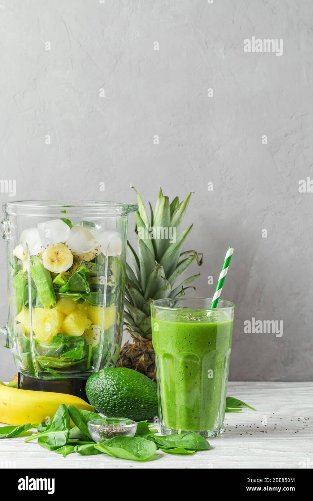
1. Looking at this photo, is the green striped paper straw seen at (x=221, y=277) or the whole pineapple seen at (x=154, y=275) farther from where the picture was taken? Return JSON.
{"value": "whole pineapple"}
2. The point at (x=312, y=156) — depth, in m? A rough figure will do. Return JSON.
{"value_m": 1.10}
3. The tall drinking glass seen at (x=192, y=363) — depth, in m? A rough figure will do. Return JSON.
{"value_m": 0.83}
